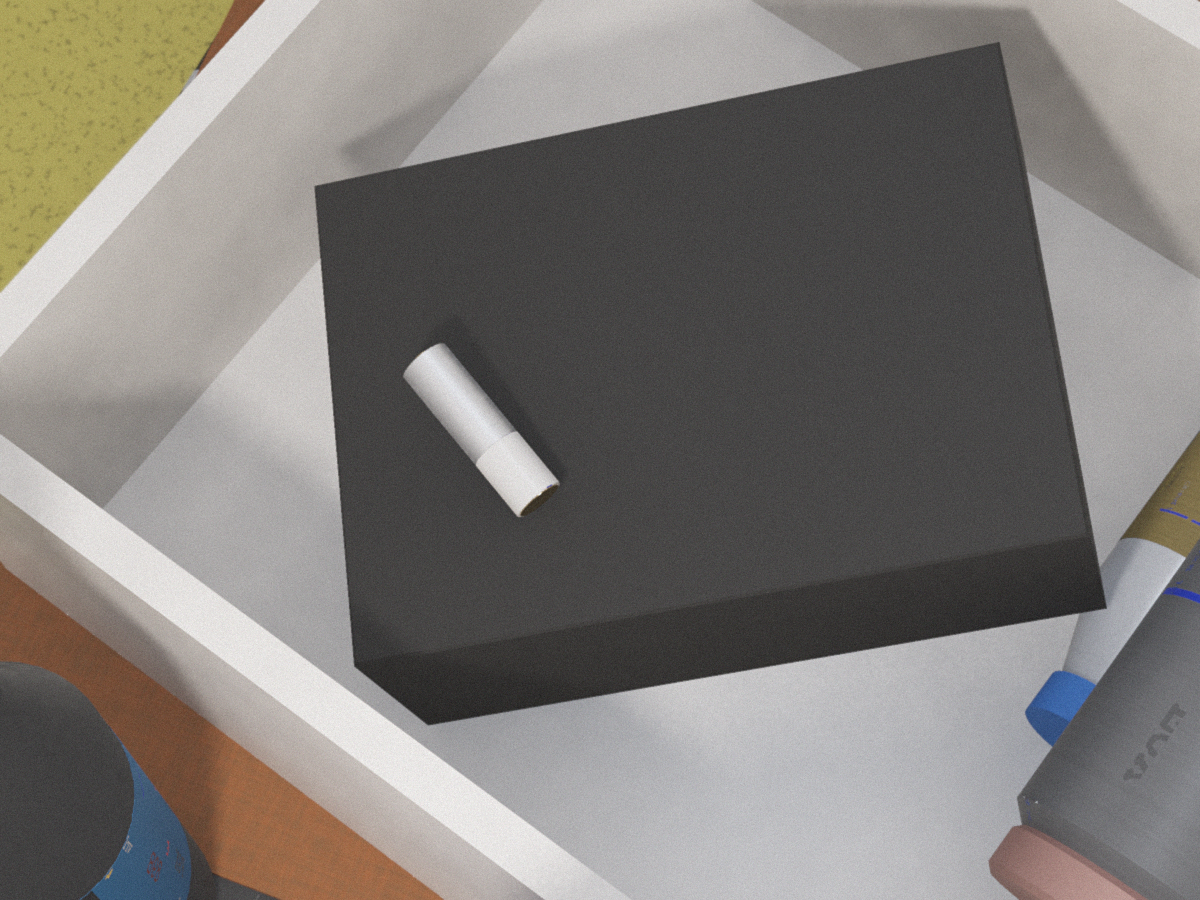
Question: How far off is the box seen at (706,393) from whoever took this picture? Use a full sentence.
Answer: In camera coordinates, the box seen at (706,393) has a depth of 29.3 inches.

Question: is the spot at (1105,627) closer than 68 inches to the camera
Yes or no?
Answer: Yes

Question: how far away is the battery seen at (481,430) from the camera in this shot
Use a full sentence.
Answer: The scene depth at the battery seen at (481,430) is 28.9 inches.

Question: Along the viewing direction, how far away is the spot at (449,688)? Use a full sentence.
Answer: In camera coordinates, the spot at (449,688) has a depth of 30.4 inches.

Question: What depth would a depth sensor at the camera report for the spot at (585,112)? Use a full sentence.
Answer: From where the picture was taken, the spot at (585,112) is about 34.7 inches away.

